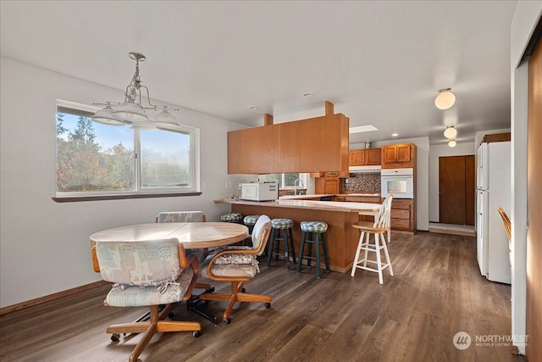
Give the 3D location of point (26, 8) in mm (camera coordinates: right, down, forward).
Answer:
(-1623, -1147, 1671)

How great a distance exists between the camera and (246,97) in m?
3.40

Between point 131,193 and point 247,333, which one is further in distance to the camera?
point 131,193

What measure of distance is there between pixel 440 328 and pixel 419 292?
2.37ft

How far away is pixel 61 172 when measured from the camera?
9.15 ft

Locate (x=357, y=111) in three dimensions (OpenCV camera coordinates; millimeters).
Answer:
(1406, -1124, 4074)

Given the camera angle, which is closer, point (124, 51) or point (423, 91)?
point (124, 51)

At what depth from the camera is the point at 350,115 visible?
4344 millimetres

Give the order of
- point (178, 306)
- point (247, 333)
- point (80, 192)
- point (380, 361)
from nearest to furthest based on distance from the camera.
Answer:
point (380, 361) → point (247, 333) → point (178, 306) → point (80, 192)

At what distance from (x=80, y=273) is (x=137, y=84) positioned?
2.21m

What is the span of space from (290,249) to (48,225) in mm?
3009

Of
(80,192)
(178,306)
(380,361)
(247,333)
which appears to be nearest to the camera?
(380,361)

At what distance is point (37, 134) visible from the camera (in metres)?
2.55

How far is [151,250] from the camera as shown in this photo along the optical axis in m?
1.69

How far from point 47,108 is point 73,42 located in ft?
3.15

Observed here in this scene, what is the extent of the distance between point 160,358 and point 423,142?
6.62 metres

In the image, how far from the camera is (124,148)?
3361 mm

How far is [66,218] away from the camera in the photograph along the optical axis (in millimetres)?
2736

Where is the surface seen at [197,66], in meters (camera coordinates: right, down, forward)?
(-0.72, -1.13, 2.48)

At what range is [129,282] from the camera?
1759 mm

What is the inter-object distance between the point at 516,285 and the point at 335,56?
2.23 metres

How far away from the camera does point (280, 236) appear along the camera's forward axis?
413cm

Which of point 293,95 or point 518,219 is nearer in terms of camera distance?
point 518,219
